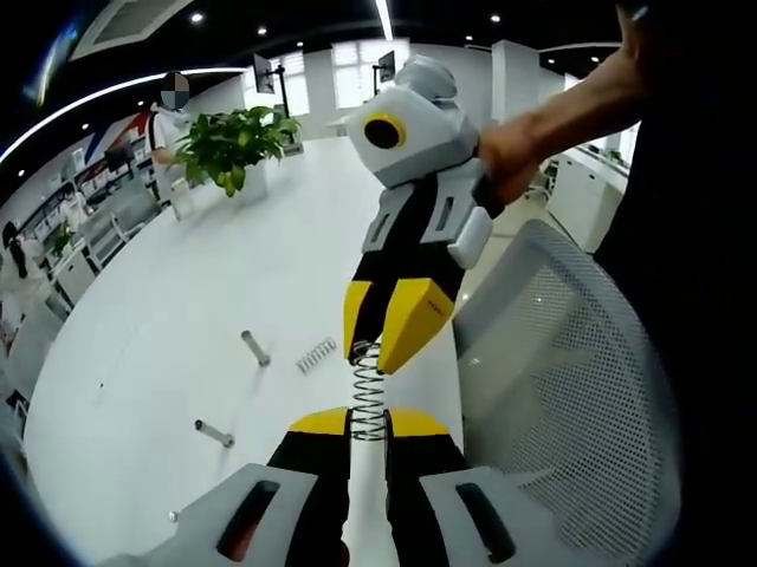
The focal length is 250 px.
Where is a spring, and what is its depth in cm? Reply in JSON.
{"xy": [324, 347], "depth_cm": 28.6}
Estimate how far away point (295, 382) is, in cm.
26.1
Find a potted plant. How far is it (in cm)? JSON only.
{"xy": [225, 148], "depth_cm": 49.1}
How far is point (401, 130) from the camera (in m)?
0.12
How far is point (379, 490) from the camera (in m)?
0.17
